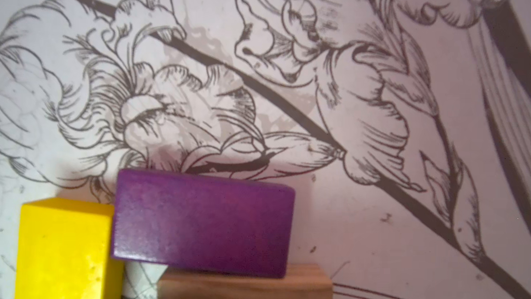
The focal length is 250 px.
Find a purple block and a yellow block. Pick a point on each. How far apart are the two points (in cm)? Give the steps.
Purple block: pixel (188, 222), depth ≈ 8.2 cm
Yellow block: pixel (69, 275), depth ≈ 8.3 cm
Difference in the image plane ≈ 4.4 cm
Depth difference = 8.3 - 8.2 = 0.1 cm
Distance = sqrt(difference in the image plane^2 + depth difference^2) = sqrt(4.4^2 + 0.1^2) = 4.4 cm
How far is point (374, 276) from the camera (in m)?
0.098
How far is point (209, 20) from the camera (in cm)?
9.2
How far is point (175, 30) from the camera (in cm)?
9.2
